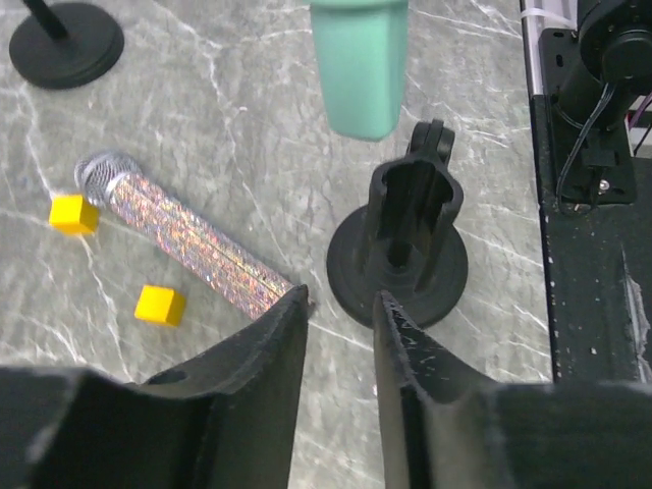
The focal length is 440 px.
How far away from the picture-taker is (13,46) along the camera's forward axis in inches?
18.50

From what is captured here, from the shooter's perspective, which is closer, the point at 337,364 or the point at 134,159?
the point at 337,364

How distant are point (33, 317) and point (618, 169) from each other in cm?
51.4

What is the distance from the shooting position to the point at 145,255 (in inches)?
15.18

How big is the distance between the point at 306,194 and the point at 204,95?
154 millimetres

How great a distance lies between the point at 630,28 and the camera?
282 millimetres

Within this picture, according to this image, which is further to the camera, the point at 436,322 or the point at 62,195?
the point at 62,195

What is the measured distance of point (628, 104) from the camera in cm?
34.1

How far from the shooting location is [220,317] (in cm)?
36.0

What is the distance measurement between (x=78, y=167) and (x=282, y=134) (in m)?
0.173

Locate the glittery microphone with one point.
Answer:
(187,245)

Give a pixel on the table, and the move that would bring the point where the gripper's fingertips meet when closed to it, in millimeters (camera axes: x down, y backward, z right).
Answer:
(233, 103), offset (-157, -291, -95)

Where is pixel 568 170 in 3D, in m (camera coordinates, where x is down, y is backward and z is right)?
(-0.065, -0.369, 0.213)

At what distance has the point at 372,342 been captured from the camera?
0.344 metres

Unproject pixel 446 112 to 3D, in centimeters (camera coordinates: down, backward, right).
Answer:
(-12.8, -42.0, 11.8)

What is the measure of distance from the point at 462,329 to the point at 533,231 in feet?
0.358

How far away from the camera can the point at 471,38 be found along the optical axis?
453 mm

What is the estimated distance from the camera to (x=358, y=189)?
0.394 metres

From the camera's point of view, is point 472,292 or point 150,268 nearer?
point 472,292
